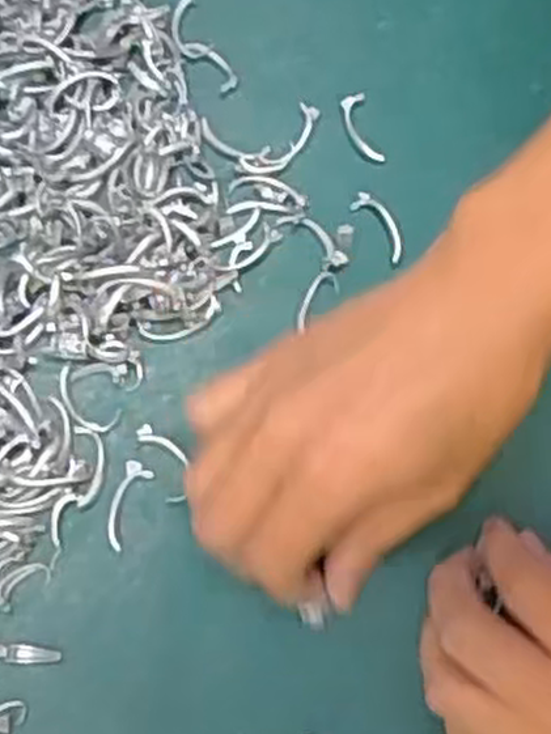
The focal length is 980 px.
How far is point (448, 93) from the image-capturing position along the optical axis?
0.382m

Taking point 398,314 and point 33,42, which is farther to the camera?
point 33,42

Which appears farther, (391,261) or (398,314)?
(391,261)

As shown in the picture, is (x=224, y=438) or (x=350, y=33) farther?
(x=350, y=33)

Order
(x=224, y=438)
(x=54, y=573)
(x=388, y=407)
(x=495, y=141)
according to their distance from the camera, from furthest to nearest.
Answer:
(x=495, y=141)
(x=54, y=573)
(x=224, y=438)
(x=388, y=407)

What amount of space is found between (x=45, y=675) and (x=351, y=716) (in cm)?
10.0

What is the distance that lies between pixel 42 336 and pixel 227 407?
0.296 feet

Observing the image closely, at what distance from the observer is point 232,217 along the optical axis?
0.369m

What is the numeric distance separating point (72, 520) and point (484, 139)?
0.669 ft

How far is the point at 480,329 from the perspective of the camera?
0.878ft

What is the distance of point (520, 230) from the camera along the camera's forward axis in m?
0.277

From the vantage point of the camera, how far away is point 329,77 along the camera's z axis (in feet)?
1.276

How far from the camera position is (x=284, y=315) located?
35.8cm

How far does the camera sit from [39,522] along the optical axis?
33.4 cm

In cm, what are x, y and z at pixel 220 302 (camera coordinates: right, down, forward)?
(-1.9, -2.2, 35.9)

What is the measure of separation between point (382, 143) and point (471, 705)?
0.691ft

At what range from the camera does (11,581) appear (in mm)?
328

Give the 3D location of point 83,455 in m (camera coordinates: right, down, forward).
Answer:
(-0.066, 0.031, 0.343)

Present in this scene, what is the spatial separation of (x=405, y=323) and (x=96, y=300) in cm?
12.8

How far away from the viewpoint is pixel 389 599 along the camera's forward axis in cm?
31.2

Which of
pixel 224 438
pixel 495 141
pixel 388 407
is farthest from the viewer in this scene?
pixel 495 141

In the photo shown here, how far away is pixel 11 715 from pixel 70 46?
0.826 feet

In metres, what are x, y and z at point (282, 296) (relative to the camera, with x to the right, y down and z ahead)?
(0.003, -0.025, 0.359)
